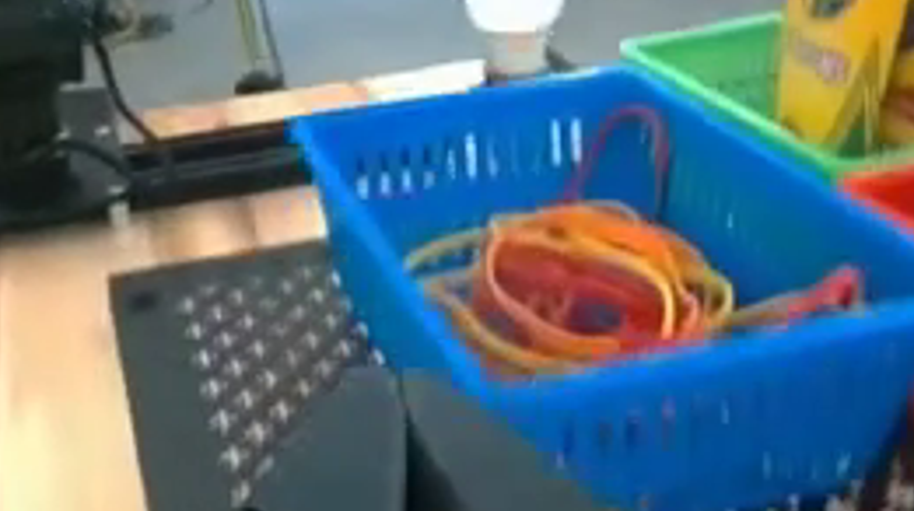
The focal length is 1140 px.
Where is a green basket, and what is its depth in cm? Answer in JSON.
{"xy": [726, 43], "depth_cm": 38.4}
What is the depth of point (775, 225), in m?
0.288
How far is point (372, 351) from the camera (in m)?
0.328
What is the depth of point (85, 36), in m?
0.684
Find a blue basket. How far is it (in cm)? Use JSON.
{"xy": [737, 425], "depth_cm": 23.0}
